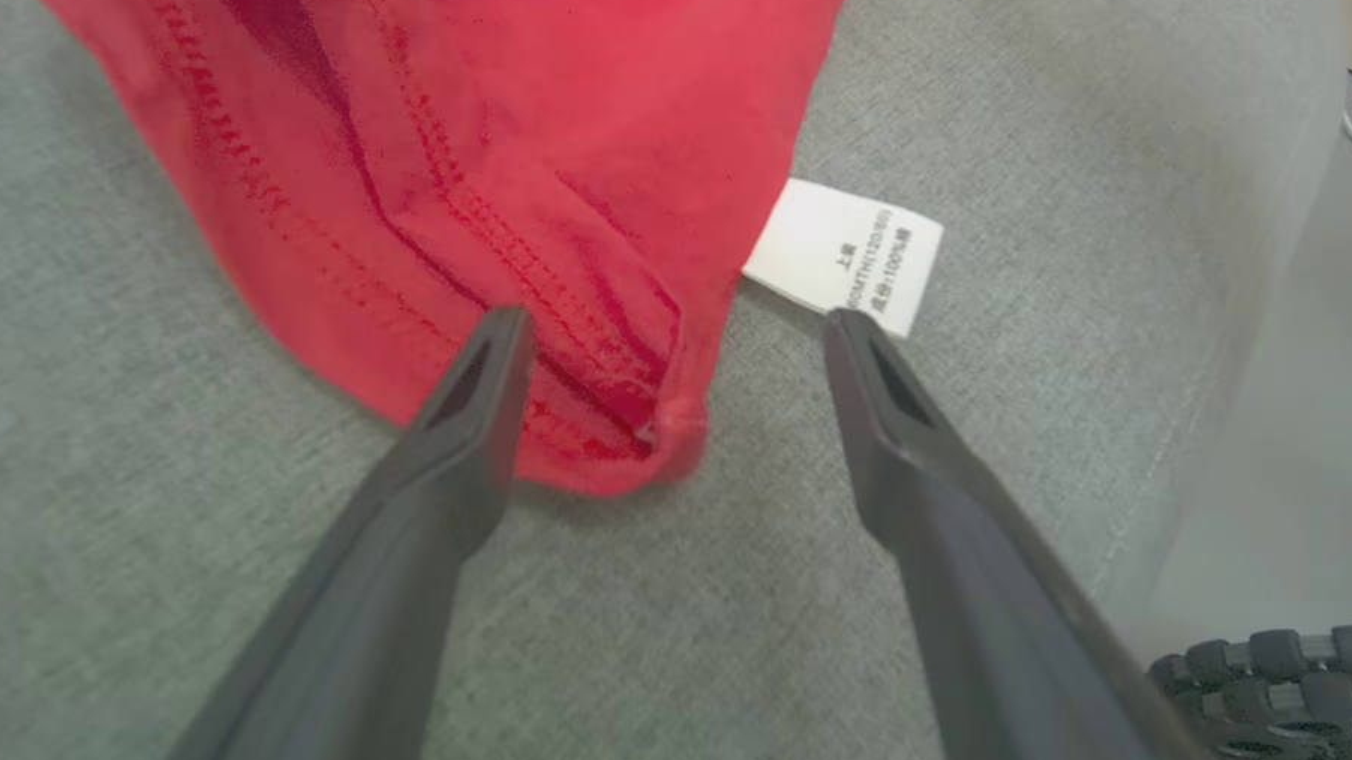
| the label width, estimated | 3.1 cm |
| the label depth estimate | 13.1 cm |
